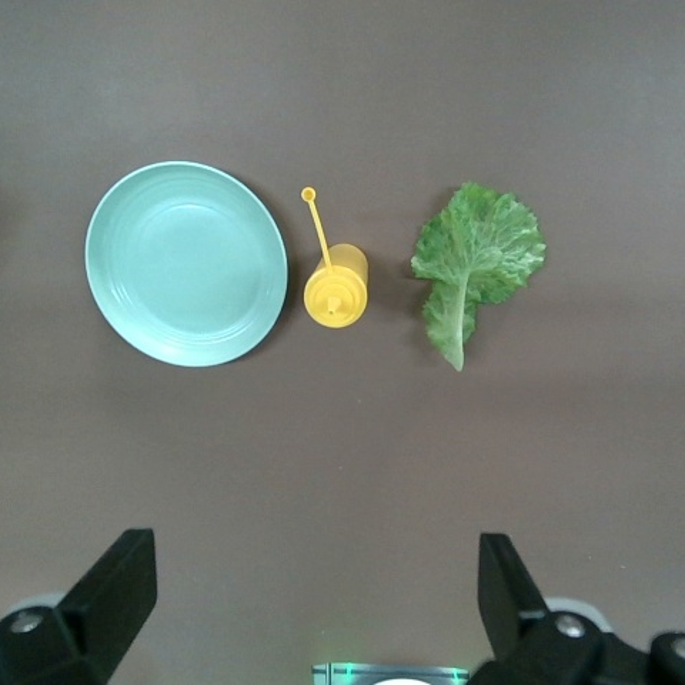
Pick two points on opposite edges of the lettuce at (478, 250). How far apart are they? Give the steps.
Actual size: about 14.3 cm
Edges: (425, 320), (518, 199)
Size in the image = sqrt((518 - 425)^2 + (320 - 199)^2) = 153 px
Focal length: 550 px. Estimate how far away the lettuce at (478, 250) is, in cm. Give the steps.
Distance from the camera = focal length * actual size / size in the image = 550 * 14.3 / 153 = 51.4 cm
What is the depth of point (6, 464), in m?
0.635
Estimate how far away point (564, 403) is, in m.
0.580
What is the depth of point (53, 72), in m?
0.512
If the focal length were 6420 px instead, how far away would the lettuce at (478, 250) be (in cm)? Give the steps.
Distance from the camera = focal length * actual size / size in the image = 6420 * 14.3 / 153 = 600.0 cm
